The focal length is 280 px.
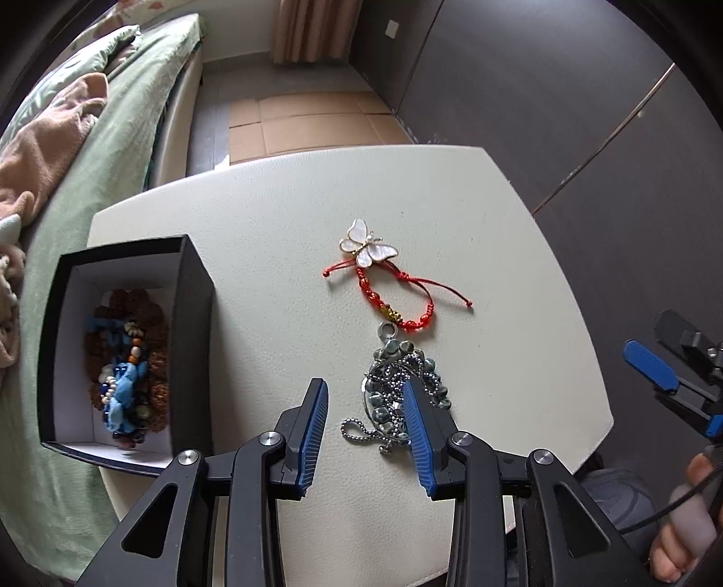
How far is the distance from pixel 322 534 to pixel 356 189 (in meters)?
0.253

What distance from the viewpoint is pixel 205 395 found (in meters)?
0.136

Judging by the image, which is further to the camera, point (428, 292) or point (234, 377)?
point (428, 292)

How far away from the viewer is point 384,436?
0.153 meters

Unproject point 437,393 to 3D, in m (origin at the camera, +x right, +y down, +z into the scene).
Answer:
(0.047, 0.052, 0.170)

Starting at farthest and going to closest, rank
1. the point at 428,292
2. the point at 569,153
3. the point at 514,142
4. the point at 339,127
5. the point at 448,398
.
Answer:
the point at 339,127
the point at 514,142
the point at 569,153
the point at 428,292
the point at 448,398

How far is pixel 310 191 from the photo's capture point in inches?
8.08

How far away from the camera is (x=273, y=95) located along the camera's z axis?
894mm

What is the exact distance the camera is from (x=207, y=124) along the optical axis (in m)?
0.773

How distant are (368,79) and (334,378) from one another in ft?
4.905

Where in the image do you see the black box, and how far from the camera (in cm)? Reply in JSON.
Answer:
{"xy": [194, 325], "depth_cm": 12.7}

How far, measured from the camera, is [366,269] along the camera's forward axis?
19.3 centimetres

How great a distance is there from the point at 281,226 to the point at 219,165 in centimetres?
78.6

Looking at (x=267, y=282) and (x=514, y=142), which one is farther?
(x=514, y=142)

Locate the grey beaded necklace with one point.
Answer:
(402, 393)

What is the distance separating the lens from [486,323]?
198mm

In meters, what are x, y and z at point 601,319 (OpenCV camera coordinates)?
(0.533, 0.012, 0.453)

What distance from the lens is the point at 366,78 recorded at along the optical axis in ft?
3.409

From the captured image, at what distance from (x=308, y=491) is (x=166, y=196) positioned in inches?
9.80
